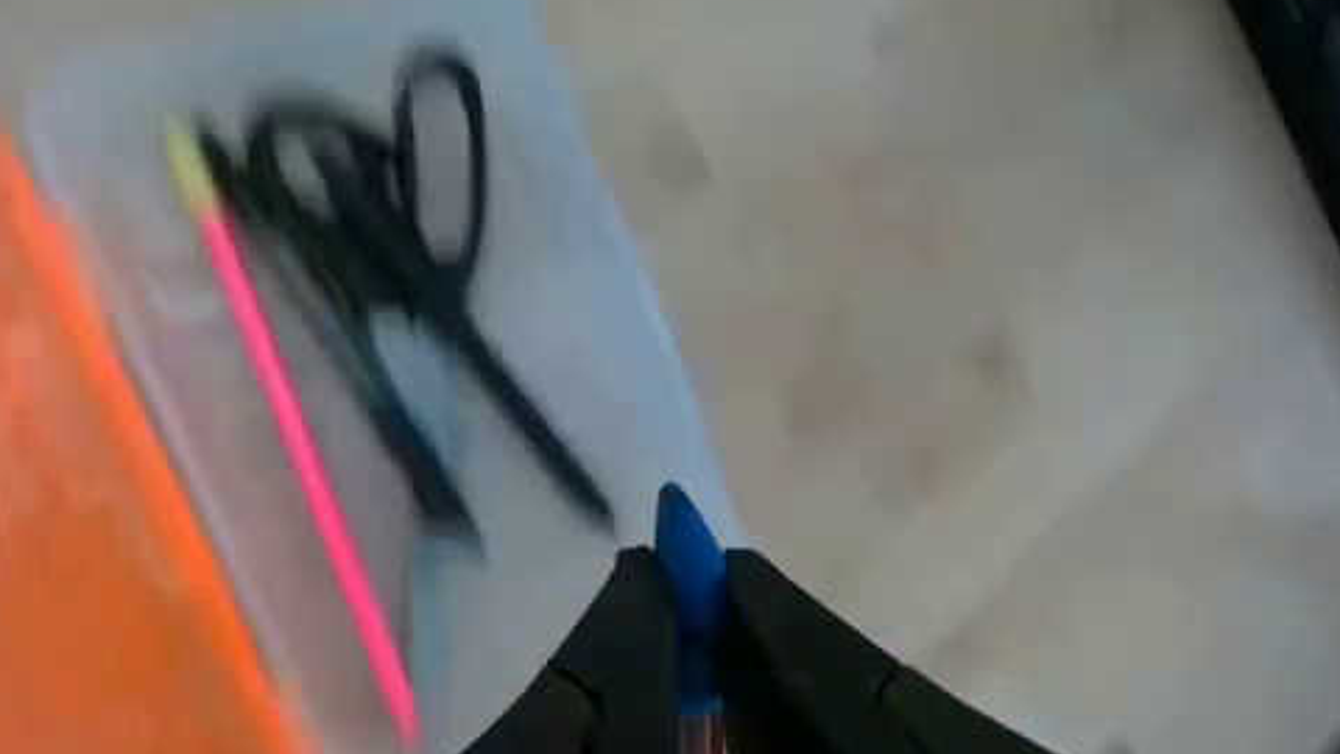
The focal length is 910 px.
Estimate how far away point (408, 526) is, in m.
0.265
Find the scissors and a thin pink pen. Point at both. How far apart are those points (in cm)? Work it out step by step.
Scissors: at (353, 258), depth ≈ 25.6 cm
Thin pink pen: at (191, 174), depth ≈ 25.0 cm
Offset in the image plane ≈ 4.9 cm
Depth offset = 25.6 − 25.0 = 0.6 cm
Distance = √(offset in the image plane² + depth offset²) = √(4.9² + 0.6²) = 4.9 cm
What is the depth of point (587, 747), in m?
0.062
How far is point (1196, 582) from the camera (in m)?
0.389
